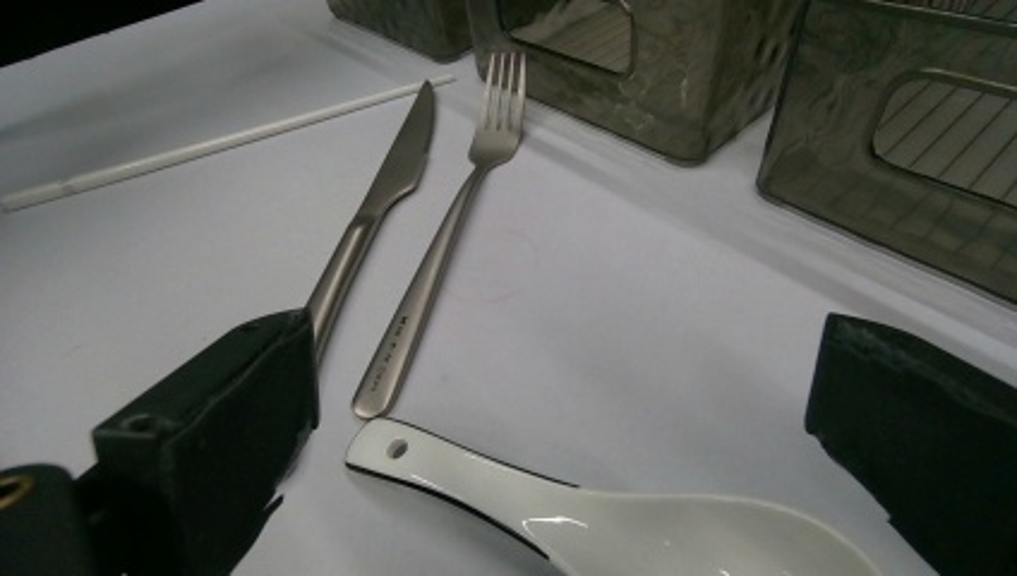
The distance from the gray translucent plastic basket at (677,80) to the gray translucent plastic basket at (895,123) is 10.3 cm.
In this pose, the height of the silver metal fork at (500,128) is 1.9 cm.
